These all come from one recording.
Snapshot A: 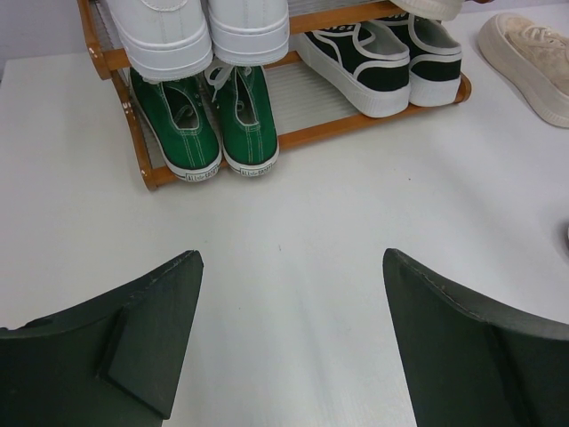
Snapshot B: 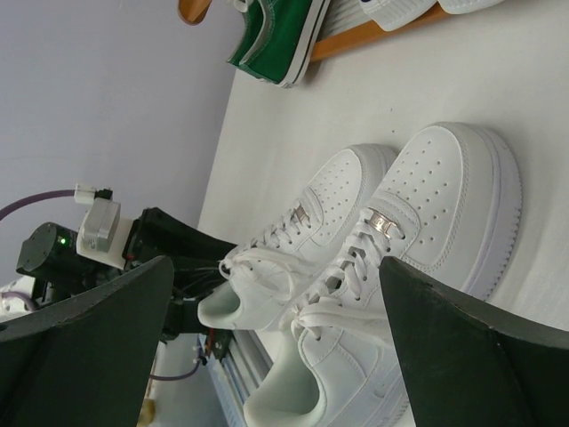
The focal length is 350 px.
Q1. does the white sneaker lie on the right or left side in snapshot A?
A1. Left

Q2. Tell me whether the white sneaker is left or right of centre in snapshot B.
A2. Right

